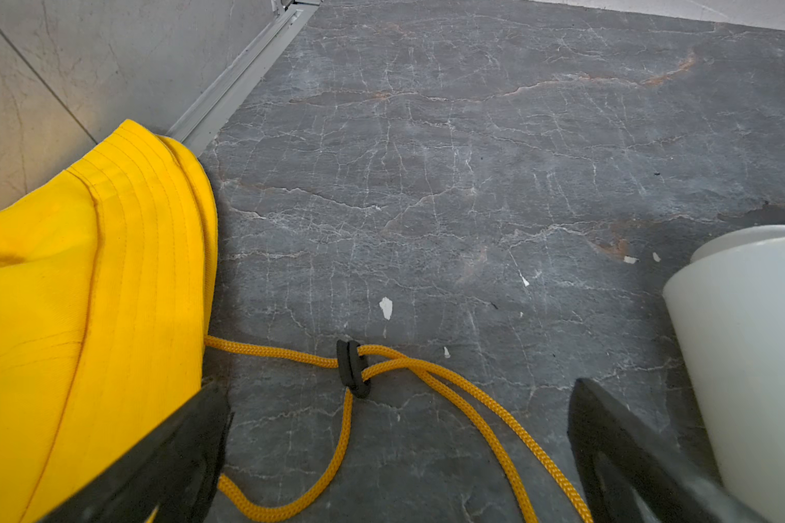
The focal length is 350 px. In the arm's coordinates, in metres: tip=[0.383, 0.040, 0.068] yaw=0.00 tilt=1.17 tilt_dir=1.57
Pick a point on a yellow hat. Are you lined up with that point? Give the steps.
Yellow hat: at (36, 315)
Going straight down, the gripper lands at: (398, 441)
Gap right in the picture: about -0.151 m
Gap up in the picture: about 0.040 m
Picture right, in the arm's axes = (cos(yaw), sin(yaw)) = (cos(0.00), sin(0.00)) = (1.000, 0.000)
Picture up, in the arm's axes = (-sin(yaw), cos(yaw)) = (0.000, 1.000)
Move = gap right * picture right + gap up * picture up = -0.151 * (1.000, 0.000) + 0.040 * (0.000, 1.000) = (-0.151, 0.040) m
Target = tip + move = (0.383, 0.040) + (-0.151, 0.040) = (0.232, 0.080) m
Distance to move = sqrt((-0.151)^2 + 0.040^2) = 0.156 m
Lined up (within 0.02 m)? 0.156 >= 0.02, so no
